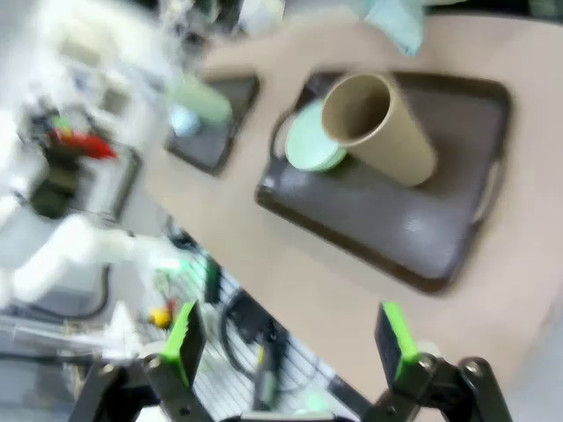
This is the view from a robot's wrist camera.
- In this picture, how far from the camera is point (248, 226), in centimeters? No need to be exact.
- That's 62cm.
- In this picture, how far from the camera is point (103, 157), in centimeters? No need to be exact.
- That's 349cm.
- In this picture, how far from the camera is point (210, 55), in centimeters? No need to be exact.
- That's 99cm.
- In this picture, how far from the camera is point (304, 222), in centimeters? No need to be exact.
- That's 51cm.
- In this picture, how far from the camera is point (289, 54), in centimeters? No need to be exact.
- That's 67cm.
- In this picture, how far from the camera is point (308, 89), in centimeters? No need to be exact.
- That's 58cm.
